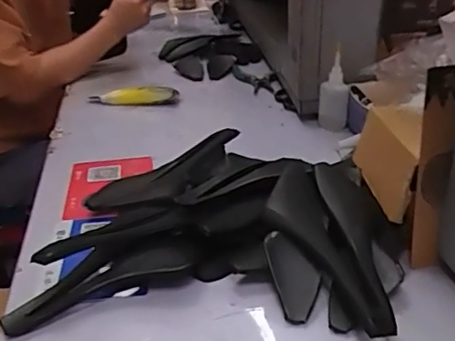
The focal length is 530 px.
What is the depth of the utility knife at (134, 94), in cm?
99.4
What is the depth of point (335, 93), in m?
0.840
